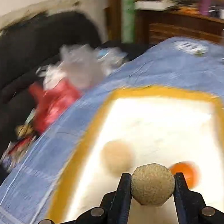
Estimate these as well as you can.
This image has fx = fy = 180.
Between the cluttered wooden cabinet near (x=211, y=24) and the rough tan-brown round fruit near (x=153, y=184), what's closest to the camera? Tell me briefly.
The rough tan-brown round fruit is closest.
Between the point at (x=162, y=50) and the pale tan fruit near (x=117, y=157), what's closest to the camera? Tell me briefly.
The pale tan fruit near (x=117, y=157) is closest.
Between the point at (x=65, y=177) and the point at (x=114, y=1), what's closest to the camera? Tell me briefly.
The point at (x=65, y=177) is closest.
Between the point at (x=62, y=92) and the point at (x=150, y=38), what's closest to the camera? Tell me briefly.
The point at (x=62, y=92) is closest.
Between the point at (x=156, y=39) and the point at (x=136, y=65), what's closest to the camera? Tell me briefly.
The point at (x=136, y=65) is closest.
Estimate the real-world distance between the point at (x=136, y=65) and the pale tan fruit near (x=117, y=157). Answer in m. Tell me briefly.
Approximately 0.298 m.
